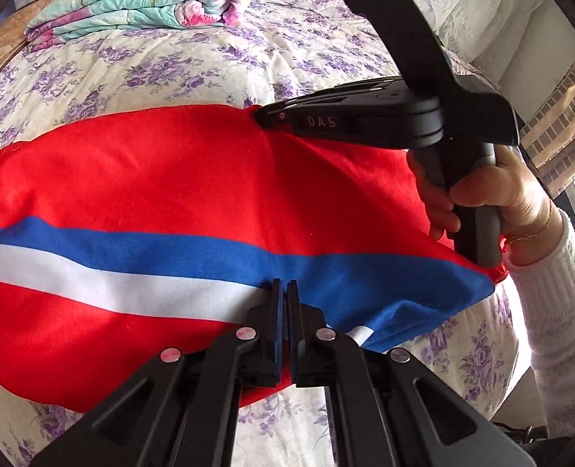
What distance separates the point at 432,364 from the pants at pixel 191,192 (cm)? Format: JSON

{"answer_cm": 19.7}

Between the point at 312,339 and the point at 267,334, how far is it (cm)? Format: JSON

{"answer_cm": 1.6}

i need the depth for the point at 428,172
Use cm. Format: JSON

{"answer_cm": 12.3}

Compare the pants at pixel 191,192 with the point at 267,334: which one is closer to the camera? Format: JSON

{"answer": "point at 267,334"}

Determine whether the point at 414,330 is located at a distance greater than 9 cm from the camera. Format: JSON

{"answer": true}

